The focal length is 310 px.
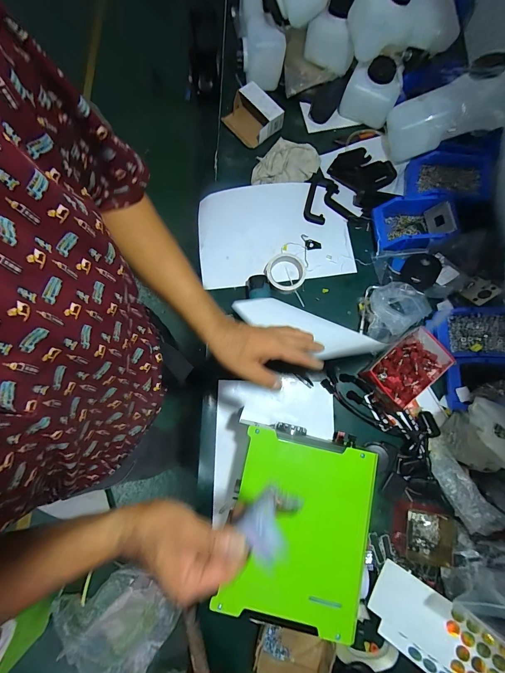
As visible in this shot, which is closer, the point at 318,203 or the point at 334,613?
the point at 334,613

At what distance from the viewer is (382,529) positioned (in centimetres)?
65.8

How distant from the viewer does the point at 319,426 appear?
708 mm

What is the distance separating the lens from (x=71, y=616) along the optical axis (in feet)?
3.255

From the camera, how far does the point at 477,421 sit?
0.549 metres

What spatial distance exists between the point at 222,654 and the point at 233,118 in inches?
50.15

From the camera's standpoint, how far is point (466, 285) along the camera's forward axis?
76.4 centimetres

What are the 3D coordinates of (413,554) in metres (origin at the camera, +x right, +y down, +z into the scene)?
(0.336, 0.458, 0.641)

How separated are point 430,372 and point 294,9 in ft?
3.389

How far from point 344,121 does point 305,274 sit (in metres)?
0.474

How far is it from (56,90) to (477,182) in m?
0.941

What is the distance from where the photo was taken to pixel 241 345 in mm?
420

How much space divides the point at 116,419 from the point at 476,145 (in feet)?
3.395

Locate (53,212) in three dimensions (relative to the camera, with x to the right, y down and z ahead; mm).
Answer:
(-142, -89, 218)

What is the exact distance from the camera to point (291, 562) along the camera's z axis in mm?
529

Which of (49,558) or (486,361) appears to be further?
(486,361)

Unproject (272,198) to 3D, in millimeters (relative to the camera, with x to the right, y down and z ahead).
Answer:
(52, -358, 794)

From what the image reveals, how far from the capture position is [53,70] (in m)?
0.222

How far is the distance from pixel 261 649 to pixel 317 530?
0.848 feet

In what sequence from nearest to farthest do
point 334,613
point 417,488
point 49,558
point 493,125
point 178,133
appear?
point 49,558 → point 334,613 → point 417,488 → point 493,125 → point 178,133

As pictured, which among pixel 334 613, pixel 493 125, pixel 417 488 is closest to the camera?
pixel 334 613

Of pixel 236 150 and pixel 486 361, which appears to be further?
pixel 236 150

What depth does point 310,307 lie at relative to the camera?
76.1 cm
